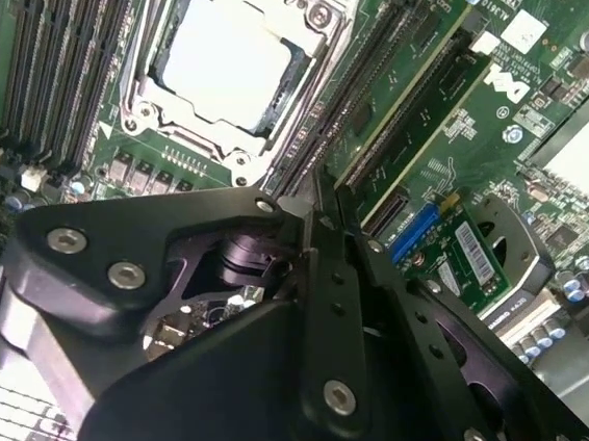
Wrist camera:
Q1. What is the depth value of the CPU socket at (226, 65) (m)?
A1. 0.164 metres.

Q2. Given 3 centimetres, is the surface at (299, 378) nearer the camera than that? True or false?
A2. False.

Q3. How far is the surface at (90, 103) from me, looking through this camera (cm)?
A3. 17.9 centimetres.

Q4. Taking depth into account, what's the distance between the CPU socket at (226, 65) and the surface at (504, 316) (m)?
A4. 0.141 metres.

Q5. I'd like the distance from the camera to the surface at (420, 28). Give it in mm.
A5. 153 millimetres.

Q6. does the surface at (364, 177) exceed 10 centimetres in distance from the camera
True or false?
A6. True.

